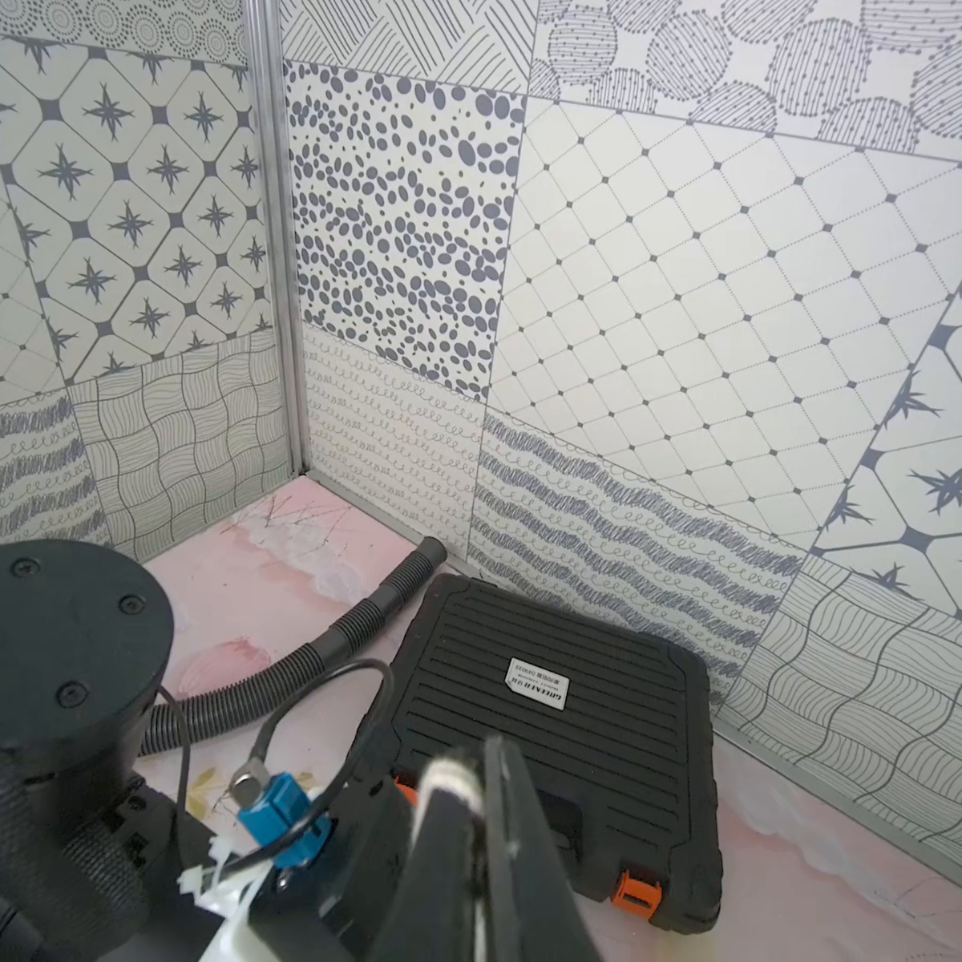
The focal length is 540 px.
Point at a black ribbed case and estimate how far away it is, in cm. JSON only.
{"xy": [619, 753], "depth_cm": 56.5}
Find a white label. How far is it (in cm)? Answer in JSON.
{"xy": [543, 686], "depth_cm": 61.7}
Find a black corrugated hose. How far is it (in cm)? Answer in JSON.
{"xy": [223, 709], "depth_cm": 59.4}
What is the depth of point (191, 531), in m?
0.920
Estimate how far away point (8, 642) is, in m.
0.133
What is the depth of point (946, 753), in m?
0.566
